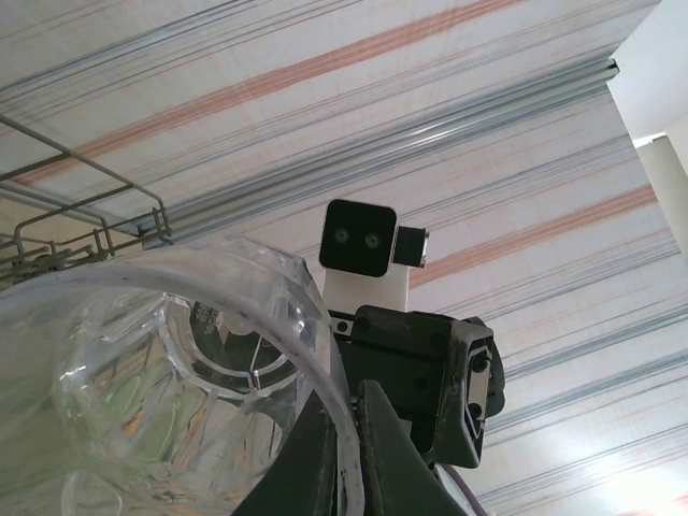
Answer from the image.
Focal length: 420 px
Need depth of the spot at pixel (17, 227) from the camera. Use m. 0.451 m
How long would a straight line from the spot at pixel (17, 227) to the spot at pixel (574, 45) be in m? 0.844 m
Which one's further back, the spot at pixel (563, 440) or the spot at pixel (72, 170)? the spot at pixel (563, 440)
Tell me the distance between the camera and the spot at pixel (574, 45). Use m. 0.692 m
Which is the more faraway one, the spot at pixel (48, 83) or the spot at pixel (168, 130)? the spot at pixel (168, 130)
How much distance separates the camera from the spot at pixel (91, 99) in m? 0.431 m
